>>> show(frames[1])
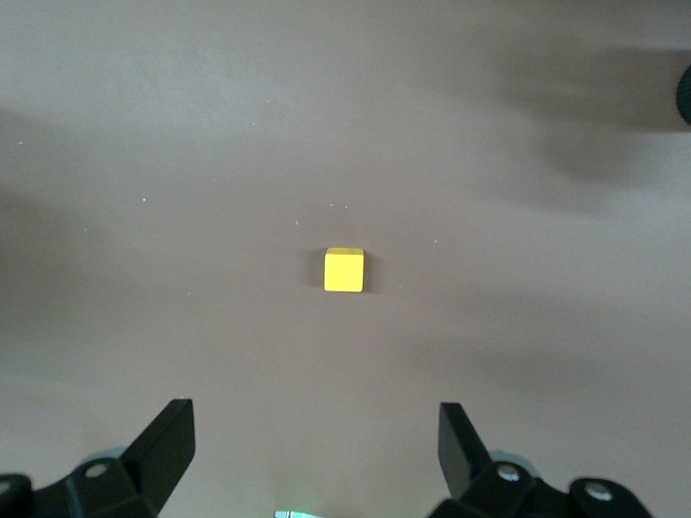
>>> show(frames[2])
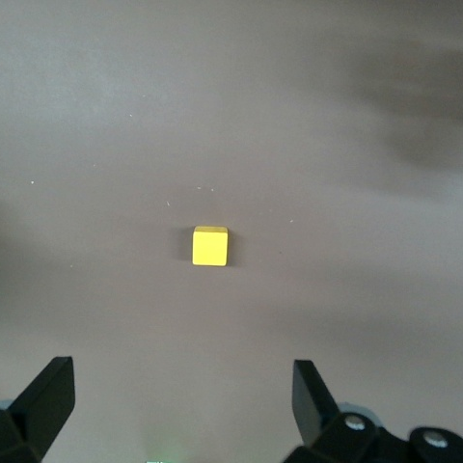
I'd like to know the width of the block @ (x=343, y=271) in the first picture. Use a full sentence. Measured across, the block @ (x=343, y=271) in the first picture comes to 53 millimetres.
